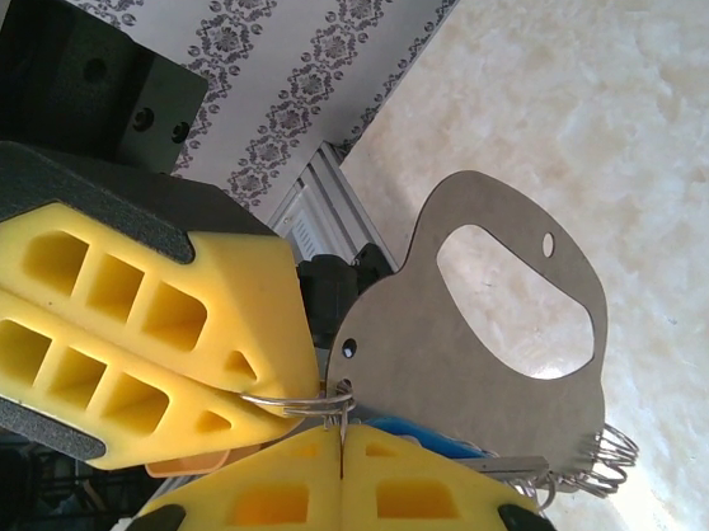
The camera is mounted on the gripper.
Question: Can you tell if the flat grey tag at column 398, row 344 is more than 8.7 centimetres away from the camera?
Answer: yes

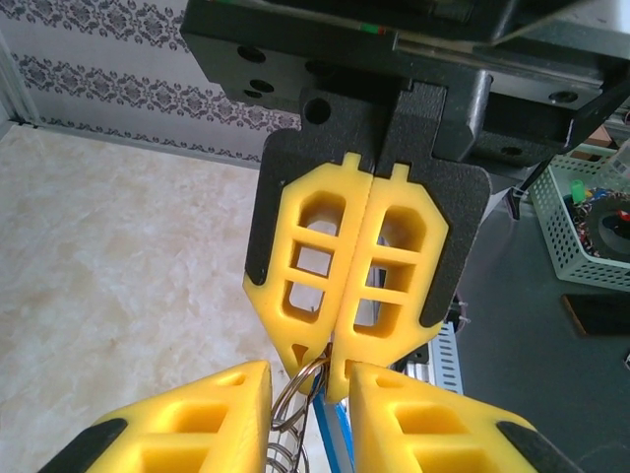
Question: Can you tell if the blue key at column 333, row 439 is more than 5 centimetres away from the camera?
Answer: yes

